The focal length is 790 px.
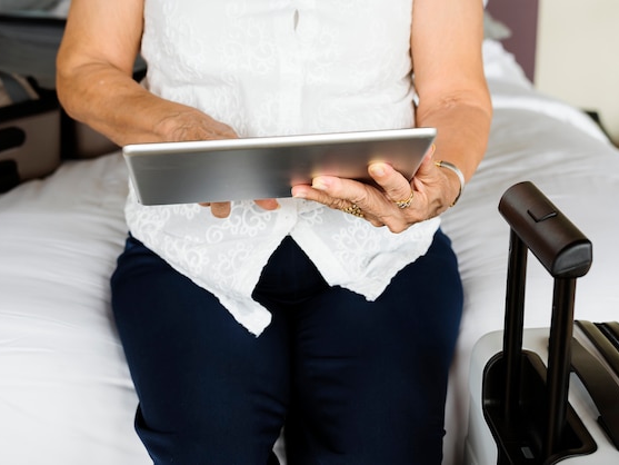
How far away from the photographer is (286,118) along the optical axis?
0.95m

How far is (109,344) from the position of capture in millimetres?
987

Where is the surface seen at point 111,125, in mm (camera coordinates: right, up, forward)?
(-243, 132, 974)

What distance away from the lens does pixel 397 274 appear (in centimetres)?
96

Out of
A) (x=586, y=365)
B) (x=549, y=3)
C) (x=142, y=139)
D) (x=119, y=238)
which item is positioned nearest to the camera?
(x=586, y=365)

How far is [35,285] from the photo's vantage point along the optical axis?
3.40 feet

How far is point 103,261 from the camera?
1153 mm

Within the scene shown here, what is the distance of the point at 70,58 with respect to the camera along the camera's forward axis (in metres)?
1.04

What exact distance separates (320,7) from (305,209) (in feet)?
0.80

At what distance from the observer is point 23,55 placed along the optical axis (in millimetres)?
1733

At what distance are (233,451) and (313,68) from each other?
45cm

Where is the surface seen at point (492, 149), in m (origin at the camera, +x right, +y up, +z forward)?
(0.37, 0.17, 1.58)

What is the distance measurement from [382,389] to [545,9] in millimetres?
2236

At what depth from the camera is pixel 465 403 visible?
3.26 ft

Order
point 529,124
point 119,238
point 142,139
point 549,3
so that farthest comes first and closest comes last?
point 549,3
point 529,124
point 119,238
point 142,139

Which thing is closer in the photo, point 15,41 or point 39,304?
point 39,304

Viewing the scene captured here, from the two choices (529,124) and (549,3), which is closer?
(529,124)

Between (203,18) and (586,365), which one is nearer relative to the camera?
(586,365)

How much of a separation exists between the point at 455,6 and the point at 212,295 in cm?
48

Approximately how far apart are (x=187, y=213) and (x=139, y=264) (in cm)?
9

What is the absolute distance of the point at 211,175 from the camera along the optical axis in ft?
2.32

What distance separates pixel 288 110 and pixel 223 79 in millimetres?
88

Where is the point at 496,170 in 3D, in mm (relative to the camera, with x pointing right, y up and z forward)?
(344, 114, 1456)
